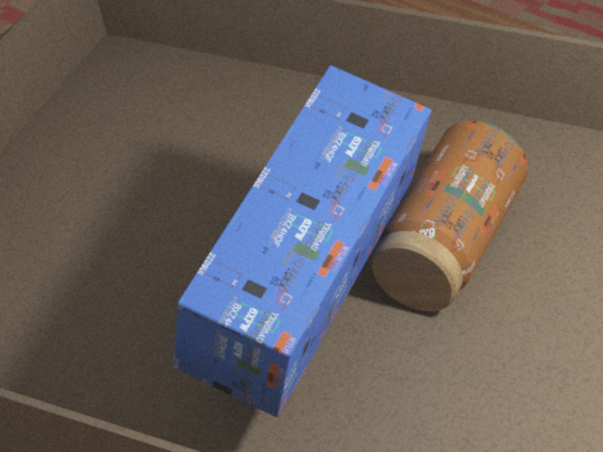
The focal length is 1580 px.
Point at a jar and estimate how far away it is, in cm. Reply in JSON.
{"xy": [449, 215], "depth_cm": 96.4}
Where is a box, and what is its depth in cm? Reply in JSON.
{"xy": [298, 241], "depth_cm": 88.6}
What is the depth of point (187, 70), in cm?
120.7
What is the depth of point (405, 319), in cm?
98.7
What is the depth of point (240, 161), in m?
1.12
